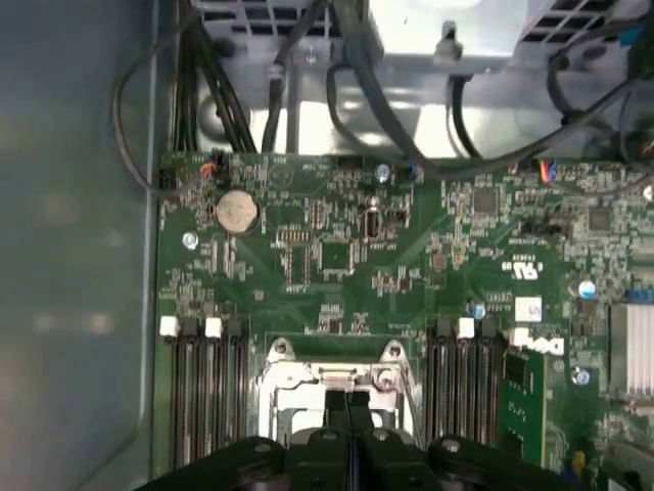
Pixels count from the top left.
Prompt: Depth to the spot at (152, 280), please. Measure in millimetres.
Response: About 198 mm.

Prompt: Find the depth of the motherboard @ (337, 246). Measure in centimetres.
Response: About 20 cm.

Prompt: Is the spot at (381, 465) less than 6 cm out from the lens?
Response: No.

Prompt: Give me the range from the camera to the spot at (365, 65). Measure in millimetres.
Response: About 134 mm.

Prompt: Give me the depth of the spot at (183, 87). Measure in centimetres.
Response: About 22 cm.

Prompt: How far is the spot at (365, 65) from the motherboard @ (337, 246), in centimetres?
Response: About 9 cm.

